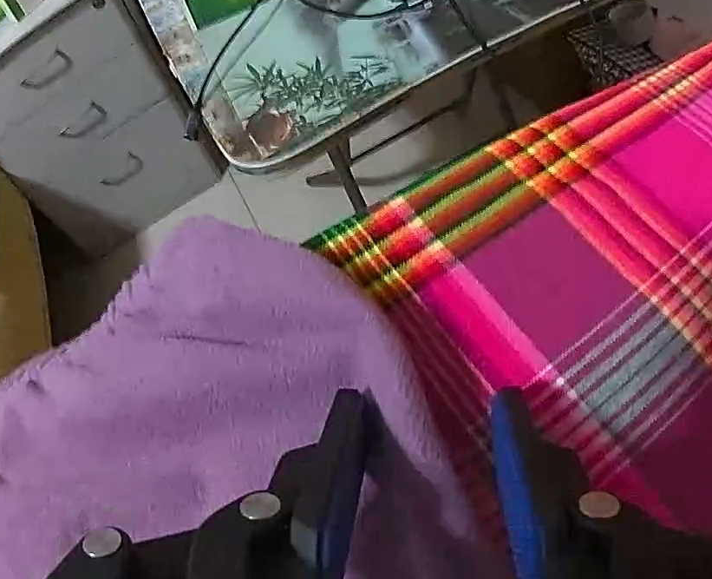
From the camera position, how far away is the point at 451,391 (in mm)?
132

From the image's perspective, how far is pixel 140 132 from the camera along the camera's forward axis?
39.92 inches

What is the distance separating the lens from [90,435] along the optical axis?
139mm

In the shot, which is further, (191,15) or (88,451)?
(191,15)

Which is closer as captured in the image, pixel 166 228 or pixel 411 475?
pixel 411 475

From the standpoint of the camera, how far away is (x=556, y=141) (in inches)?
6.40

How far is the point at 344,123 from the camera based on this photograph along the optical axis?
375mm

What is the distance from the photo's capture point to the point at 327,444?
0.098 meters

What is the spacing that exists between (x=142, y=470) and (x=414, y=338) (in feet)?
0.274

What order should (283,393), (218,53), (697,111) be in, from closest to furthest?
(283,393) < (697,111) < (218,53)

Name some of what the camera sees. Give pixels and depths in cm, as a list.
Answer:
- purple cloth (192, 437): 13.4 cm

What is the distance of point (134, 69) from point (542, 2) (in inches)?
31.33

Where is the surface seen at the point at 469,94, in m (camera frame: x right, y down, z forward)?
(0.233, -0.412, 1.053)

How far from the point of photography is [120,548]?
0.236ft

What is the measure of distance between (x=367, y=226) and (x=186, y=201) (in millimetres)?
1142

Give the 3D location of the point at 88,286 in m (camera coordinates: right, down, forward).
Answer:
(-0.647, -0.002, 1.168)

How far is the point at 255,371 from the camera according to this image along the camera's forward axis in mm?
136
